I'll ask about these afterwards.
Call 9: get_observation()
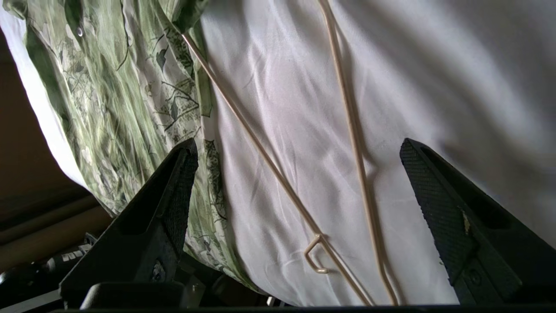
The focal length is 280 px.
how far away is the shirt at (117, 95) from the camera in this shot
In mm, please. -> 371
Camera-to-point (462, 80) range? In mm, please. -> 112
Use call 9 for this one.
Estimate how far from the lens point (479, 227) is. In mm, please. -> 73
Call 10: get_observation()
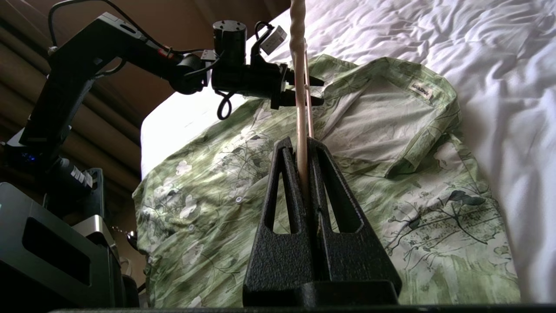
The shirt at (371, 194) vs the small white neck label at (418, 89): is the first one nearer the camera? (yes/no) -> Yes.
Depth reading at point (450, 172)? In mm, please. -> 351
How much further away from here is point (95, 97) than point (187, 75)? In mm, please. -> 942
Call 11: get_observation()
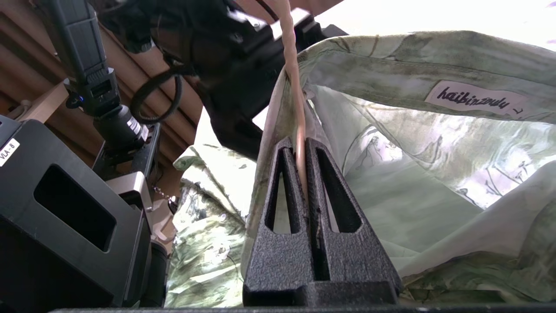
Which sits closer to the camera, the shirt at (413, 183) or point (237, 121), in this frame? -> point (237, 121)
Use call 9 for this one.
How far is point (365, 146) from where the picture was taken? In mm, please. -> 151
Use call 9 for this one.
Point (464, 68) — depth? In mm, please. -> 110
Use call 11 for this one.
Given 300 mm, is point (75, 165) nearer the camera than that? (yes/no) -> No.
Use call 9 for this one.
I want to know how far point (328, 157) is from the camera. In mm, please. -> 171
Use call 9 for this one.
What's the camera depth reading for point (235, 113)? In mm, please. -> 213
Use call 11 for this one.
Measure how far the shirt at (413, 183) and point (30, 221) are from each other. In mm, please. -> 426
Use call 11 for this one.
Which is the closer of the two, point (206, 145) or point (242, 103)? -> point (242, 103)
